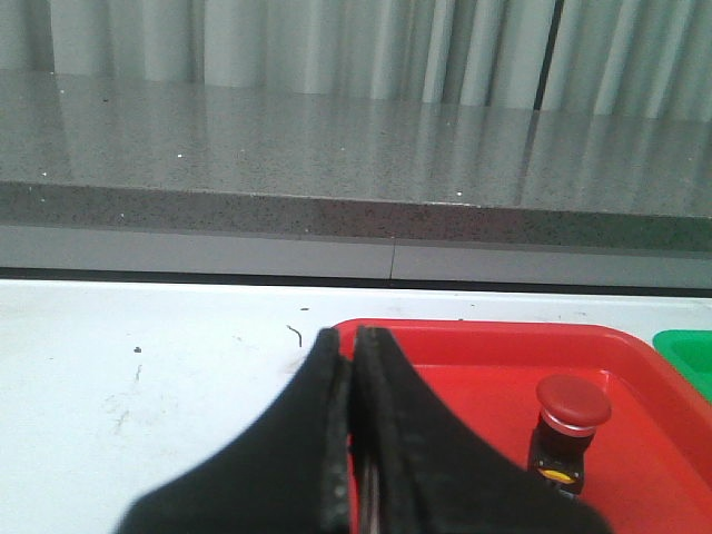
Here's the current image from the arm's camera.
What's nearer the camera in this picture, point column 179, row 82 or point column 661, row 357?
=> Point column 661, row 357
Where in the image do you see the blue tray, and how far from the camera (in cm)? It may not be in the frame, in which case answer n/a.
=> n/a
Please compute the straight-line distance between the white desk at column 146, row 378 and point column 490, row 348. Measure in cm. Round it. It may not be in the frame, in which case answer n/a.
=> 26cm
